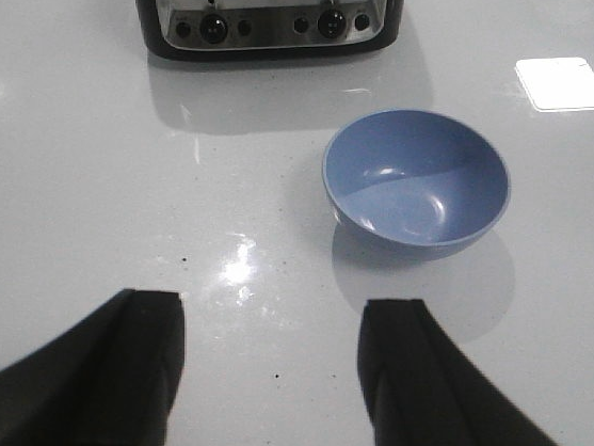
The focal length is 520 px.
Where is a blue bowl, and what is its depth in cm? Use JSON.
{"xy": [418, 186], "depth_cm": 44.1}
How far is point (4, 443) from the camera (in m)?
0.064
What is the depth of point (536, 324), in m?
0.367
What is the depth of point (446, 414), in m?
0.079
